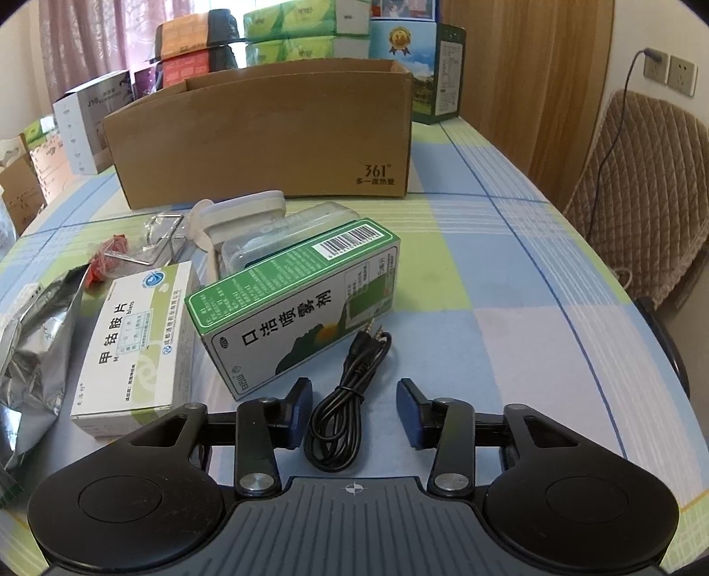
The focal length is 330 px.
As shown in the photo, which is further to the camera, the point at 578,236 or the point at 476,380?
the point at 578,236

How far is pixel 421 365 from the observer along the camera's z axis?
18.5 cm

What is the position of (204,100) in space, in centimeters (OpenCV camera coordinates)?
(-14.1, -19.3, 24.3)

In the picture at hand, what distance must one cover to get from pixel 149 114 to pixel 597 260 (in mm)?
472

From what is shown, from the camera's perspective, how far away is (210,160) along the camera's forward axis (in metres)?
0.294

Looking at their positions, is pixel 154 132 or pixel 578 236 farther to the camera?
pixel 578 236

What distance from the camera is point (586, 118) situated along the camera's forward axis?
0.639 metres

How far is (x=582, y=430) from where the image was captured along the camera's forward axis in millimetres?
147

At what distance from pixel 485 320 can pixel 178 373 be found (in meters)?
0.190

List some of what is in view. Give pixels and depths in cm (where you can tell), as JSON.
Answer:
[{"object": "quilted chair", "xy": [643, 186]}, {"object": "coiled black audio cable", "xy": [344, 408]}, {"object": "green spray box", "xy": [293, 310], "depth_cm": 15.7}, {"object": "open brown cardboard box", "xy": [262, 133], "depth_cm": 27.4}]

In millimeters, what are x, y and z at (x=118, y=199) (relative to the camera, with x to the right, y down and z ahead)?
(-337, -152, 366)

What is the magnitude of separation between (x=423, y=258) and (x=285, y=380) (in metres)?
0.145

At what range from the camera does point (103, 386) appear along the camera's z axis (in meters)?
0.140

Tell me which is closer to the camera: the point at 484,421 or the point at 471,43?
the point at 484,421

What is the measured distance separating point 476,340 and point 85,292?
0.331 meters

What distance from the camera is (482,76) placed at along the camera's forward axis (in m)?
0.593

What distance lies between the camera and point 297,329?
0.544 ft

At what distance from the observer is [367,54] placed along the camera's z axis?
0.469 meters
